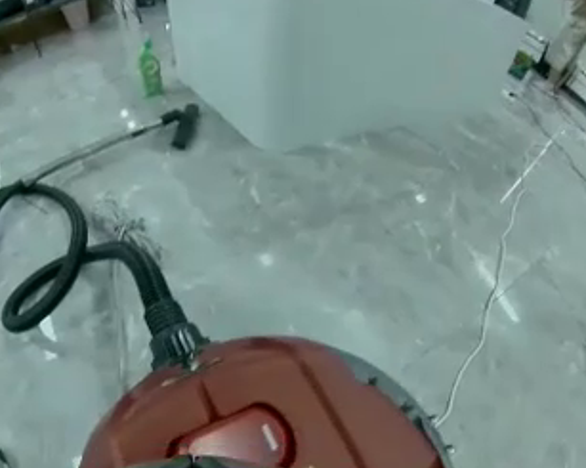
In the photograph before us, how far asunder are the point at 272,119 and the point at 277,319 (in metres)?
0.603

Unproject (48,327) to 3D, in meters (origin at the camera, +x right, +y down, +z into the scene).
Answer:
(-0.557, 0.193, 0.481)

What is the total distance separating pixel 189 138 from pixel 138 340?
2.377 feet

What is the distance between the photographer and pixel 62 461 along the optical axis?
31.9cm

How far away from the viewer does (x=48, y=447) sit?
324 millimetres

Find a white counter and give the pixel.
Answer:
(340, 42)

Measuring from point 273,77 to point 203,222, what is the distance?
446 mm

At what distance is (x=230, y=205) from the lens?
2.652 feet

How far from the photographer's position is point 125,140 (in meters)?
0.889

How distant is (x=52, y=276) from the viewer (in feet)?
1.790

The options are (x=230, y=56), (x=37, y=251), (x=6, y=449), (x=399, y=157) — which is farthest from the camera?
(x=399, y=157)

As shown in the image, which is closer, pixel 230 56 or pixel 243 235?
pixel 243 235

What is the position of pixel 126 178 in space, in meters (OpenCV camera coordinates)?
(-0.501, -0.200, 0.824)

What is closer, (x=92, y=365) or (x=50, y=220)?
(x=92, y=365)

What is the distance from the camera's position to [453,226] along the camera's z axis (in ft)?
3.127

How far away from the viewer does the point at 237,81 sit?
926 millimetres

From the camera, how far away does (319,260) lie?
0.743m

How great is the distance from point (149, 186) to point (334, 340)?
0.672m
